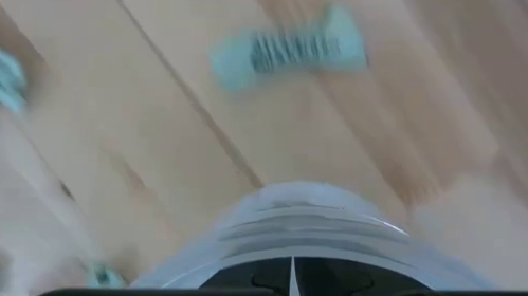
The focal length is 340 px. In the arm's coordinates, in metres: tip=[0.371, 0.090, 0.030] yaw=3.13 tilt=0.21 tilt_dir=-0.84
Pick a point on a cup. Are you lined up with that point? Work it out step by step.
Cup: at (305, 234)
Where the gripper would land: (295, 184)
Error right in the image ≈ 0.005 m
Error up in the image ≈ 0.004 m
Image right, in the arm's axes = (cos(yaw), sin(yaw)) = (cos(3.13), sin(3.13)) = (-1.000, 0.012)
Image up, in the arm's axes = (-sin(yaw), cos(yaw)) = (-0.012, -1.000)
Move = error right × image right + error up × image up = 0.005 × (-1.000, 0.012) + 0.004 × (-0.012, -1.000) = (-0.005, -0.004) m
New position = tip + move = (0.371, 0.090) + (-0.005, -0.004) = (0.366, 0.086) m
Length of the move = √((-0.005)² + (-0.004)²) = 0.006 m
Lined up (within 0.02 m)? 0.006 < 0.02, so yes
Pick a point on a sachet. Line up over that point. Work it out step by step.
Sachet: at (288, 49)
Where the gripper would land: (295, 184)
Error right in the image ≈ -0.005 m
Error up in the image ≈ 0.056 m
Image right, in the arm's axes = (cos(yaw), sin(yaw)) = (cos(3.13), sin(3.13)) = (-1.000, 0.012)
Image up, in the arm's axes = (-sin(yaw), cos(yaw)) = (-0.012, -1.000)
Move = error right × image right + error up × image up = -0.005 × (-1.000, 0.012) + 0.056 × (-0.012, -1.000) = (0.004, -0.056) m
New position = tip + move = (0.371, 0.090) + (0.004, -0.056) = (0.375, 0.034) m
Length of the move = √(0.004² + (-0.056)²) = 0.056 m
Already lined up (within 0.02 m)? 0.056 ≥ 0.02, so no
